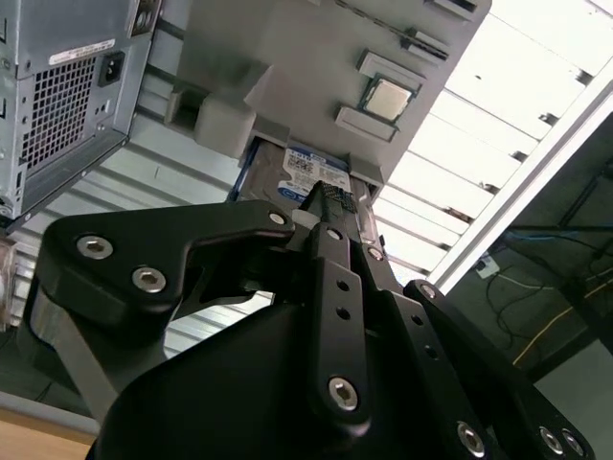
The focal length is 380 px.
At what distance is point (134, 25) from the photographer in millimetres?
271

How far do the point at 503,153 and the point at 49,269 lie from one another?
389 millimetres

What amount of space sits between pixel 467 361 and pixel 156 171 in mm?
363

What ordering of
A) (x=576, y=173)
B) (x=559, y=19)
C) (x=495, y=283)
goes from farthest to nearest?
(x=495, y=283)
(x=576, y=173)
(x=559, y=19)

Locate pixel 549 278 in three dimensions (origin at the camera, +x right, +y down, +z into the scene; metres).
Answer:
(0.937, 0.192, 1.443)

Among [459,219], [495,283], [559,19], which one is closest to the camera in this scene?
[559,19]

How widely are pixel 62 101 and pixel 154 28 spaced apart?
0.351 ft

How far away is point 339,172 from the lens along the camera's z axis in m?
0.335

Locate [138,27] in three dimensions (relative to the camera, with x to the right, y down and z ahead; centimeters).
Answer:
(-12.3, -14.9, 27.9)

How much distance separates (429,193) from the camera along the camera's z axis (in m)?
0.391

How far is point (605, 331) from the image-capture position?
123.6 centimetres

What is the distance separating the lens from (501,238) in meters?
1.338

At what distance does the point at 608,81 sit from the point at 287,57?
278mm

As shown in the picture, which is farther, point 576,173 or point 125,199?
point 576,173

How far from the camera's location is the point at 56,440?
64.87 inches

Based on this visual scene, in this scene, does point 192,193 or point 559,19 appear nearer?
point 559,19

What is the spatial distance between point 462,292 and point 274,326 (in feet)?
5.268

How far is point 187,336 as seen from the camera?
52.0 centimetres

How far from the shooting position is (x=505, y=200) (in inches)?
15.40

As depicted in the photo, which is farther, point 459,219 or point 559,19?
point 459,219

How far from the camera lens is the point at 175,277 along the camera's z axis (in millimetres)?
75

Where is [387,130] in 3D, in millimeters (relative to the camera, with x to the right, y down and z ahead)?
(75, -88, 343)

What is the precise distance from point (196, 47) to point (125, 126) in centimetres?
10.2
